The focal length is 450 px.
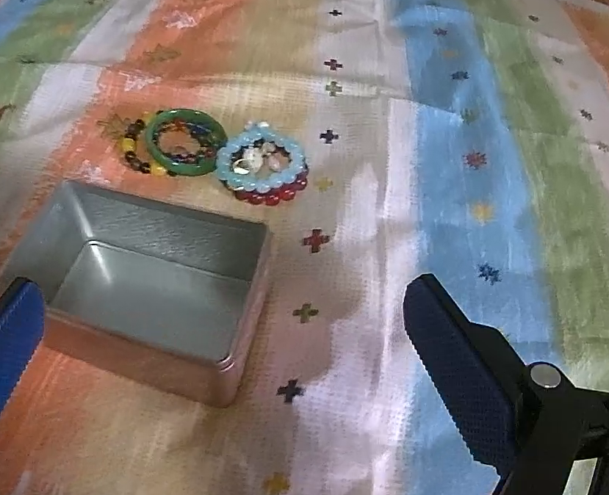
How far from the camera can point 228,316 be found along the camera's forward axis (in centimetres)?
28.8

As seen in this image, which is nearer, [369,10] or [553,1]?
[369,10]

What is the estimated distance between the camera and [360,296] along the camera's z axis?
301 millimetres

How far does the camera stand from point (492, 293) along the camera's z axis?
0.324 meters

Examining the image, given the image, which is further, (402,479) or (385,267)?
(385,267)

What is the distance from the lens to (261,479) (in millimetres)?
229

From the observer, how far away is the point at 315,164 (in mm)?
378

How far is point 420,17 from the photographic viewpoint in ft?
1.741

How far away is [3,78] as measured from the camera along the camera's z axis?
389 mm

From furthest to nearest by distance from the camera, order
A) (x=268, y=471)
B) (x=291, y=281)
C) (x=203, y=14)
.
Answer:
1. (x=203, y=14)
2. (x=291, y=281)
3. (x=268, y=471)

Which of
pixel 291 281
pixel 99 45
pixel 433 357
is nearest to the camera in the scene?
pixel 433 357

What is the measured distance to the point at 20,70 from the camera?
0.393 m

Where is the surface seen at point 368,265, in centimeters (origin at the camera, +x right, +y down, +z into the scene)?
(4.5, 1.3, 32.0)

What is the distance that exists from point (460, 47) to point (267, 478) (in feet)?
1.659

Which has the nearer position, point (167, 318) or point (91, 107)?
point (167, 318)

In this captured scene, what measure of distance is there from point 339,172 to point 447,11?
362mm

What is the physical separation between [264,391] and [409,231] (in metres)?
0.167

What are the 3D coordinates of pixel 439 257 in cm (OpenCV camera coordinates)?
(10.4, 1.0, 33.8)

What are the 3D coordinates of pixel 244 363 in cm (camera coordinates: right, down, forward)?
(-3.4, 7.0, 26.1)

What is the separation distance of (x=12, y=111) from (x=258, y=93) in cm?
25.3

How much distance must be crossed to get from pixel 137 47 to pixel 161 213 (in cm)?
29.1

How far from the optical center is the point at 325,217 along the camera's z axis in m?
0.344

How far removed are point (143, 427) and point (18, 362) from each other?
6.86 inches
